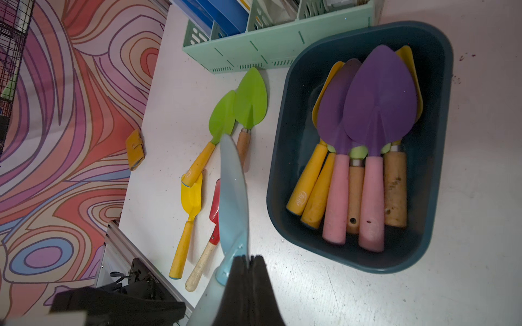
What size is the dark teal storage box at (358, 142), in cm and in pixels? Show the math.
True size ≈ 24.4 cm
Edge pixels: (342, 263), (375, 26)
Size in pixels = √((375 − 342)² + (263 − 26)²) = 239 px
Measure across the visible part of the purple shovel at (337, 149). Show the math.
True size ≈ 20.1 cm
Edge pixels: (335, 244), (339, 70)
Size in pixels = √((339 − 335)² + (244 − 70)²) = 174 px
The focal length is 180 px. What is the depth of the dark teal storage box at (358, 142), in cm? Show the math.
Distance from the camera = focal length × true size / size in pixels = 180 × 24.4 / 239 = 18.4 cm
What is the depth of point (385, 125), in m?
0.216
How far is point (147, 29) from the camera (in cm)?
60.6
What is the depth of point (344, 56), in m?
0.245
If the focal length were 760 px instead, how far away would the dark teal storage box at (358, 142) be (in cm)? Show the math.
Distance from the camera = focal length × true size / size in pixels = 760 × 24.4 / 239 = 77.6 cm
